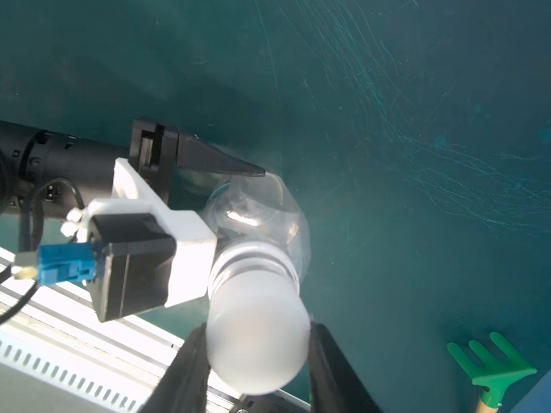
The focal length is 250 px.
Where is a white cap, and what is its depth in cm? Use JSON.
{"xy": [257, 331], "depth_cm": 8.7}
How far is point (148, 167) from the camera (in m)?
0.155
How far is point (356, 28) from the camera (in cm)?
23.0
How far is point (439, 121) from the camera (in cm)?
25.5
